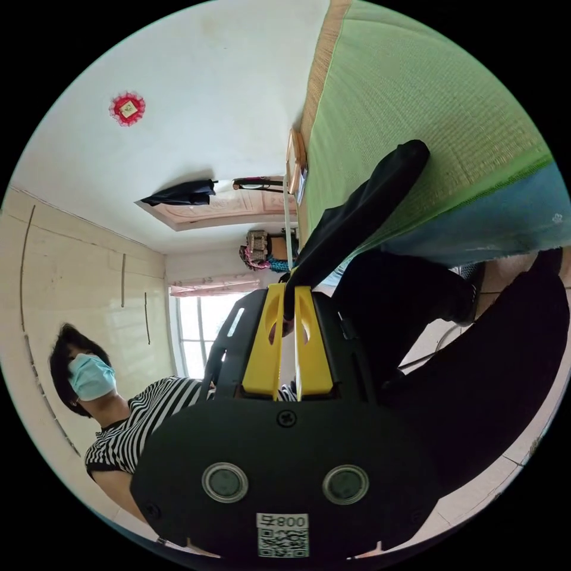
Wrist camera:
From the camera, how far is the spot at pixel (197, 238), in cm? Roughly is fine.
around 355 cm
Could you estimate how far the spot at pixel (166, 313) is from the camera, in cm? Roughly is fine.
around 437 cm
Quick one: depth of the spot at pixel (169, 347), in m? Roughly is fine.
around 4.42 m
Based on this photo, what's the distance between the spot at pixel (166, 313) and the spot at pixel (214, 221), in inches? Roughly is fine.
around 134 in
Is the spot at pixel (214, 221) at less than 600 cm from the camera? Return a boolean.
true
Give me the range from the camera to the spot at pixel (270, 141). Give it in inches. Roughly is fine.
around 50 in
